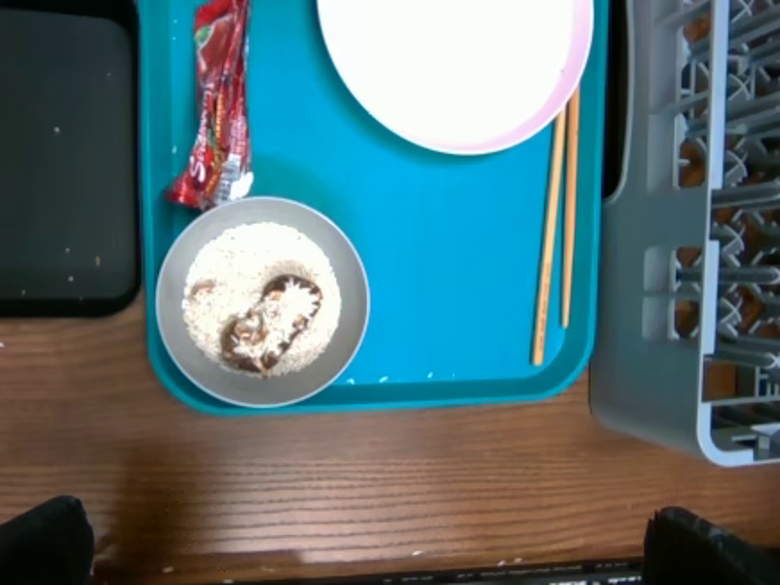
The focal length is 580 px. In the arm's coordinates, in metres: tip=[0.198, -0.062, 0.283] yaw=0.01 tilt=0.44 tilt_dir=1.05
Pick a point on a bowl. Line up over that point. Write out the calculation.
Bowl: pixel (244, 390)
Spot straight below the gripper: (266, 346)
Gap right in the image ≈ -0.013 m
Gap up in the image ≈ -0.025 m
Image right, in the arm's axes = (cos(yaw), sin(yaw)) = (cos(0.01), sin(0.01)) = (1.000, 0.010)
Image up, in the arm's axes = (-sin(yaw), cos(yaw)) = (-0.010, 1.000)
Move = gap right × image right + gap up × image up = -0.013 × (1.000, 0.010) + (-0.025) × (-0.010, 1.000) = (-0.013, -0.025) m
New position = tip + move = (0.198, -0.062) + (-0.013, -0.025) = (0.185, -0.087) m
Distance to move = √((-0.013)² + (-0.025)²) = 0.028 m
Lined up already (within 0.02 m)? 0.028 ≥ 0.02, so no
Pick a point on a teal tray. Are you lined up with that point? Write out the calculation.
Teal tray: pixel (437, 213)
Spot straight below the gripper: (266, 346)
Gap right in the image ≈ 0.117 m
Gap up in the image ≈ 0.086 m
Image right, in the arm's axes = (cos(yaw), sin(yaw)) = (cos(0.01), sin(0.01)) = (1.000, 0.010)
Image up, in the arm's axes = (-sin(yaw), cos(yaw)) = (-0.010, 1.000)
Move = gap right × image right + gap up × image up = 0.117 × (1.000, 0.010) + 0.086 × (-0.010, 1.000) = (0.116, 0.087) m
New position = tip + move = (0.198, -0.062) + (0.116, 0.087) = (0.314, 0.025) m
Distance to move = √(0.116² + 0.087²) = 0.145 m
Lined up (within 0.02 m)? 0.145 ≥ 0.02, so no
